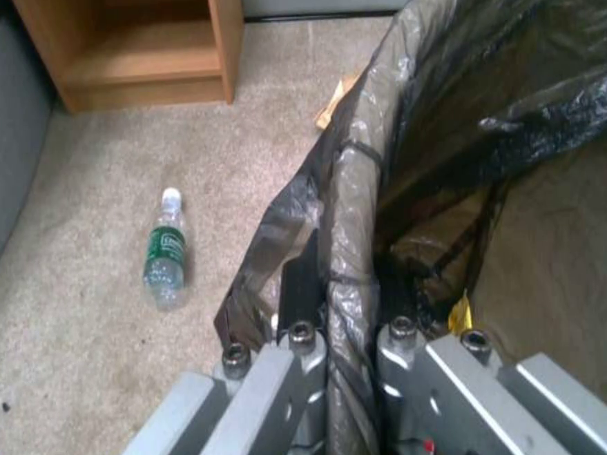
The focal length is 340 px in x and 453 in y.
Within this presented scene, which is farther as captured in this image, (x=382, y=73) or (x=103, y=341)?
(x=103, y=341)

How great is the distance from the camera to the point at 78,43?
834mm

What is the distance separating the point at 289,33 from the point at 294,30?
20 mm

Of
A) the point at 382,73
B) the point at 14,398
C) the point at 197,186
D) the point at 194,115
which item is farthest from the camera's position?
the point at 194,115

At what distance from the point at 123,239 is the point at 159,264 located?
140mm

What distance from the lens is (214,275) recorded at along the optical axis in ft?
1.813

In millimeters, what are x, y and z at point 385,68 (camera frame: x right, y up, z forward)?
(35, 51, 146)

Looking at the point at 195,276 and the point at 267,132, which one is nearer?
the point at 195,276

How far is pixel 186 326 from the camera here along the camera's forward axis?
1.655 ft

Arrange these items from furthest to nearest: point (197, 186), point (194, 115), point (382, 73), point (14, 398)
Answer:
1. point (194, 115)
2. point (197, 186)
3. point (14, 398)
4. point (382, 73)

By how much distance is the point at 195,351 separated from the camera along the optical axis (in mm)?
484

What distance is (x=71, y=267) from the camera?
56.6cm

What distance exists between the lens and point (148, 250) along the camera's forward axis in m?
0.522

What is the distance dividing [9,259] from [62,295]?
0.426 feet

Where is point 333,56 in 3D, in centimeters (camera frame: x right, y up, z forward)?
(8.0, 34.2, 91.7)

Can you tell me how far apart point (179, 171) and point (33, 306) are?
0.296 m

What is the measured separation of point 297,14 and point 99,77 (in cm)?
55.6

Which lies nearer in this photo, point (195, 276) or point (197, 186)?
point (195, 276)

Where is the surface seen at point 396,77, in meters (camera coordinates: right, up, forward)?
(0.040, 0.048, 0.145)

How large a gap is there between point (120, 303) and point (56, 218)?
0.725ft

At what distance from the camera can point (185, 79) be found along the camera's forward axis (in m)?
0.797

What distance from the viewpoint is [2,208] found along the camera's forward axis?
0.602 meters

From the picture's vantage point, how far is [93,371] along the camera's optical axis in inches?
18.51
